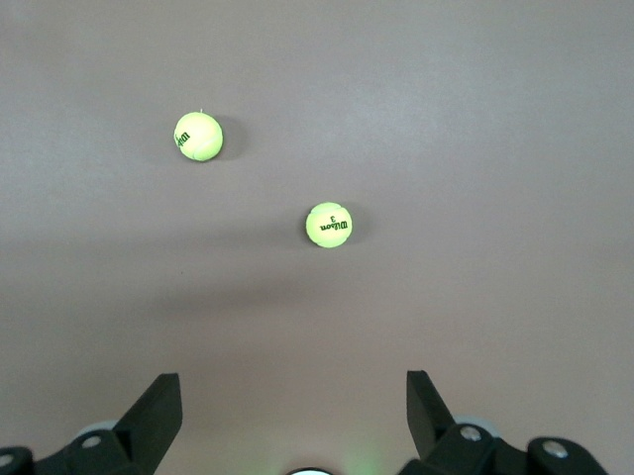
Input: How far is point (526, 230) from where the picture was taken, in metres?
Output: ~0.610 m
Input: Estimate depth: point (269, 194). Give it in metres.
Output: ~0.606 m
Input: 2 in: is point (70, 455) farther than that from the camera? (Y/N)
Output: Y
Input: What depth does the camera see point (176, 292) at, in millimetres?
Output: ~637 mm
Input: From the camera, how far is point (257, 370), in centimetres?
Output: ~66.1 cm
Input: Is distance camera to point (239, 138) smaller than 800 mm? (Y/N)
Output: Y
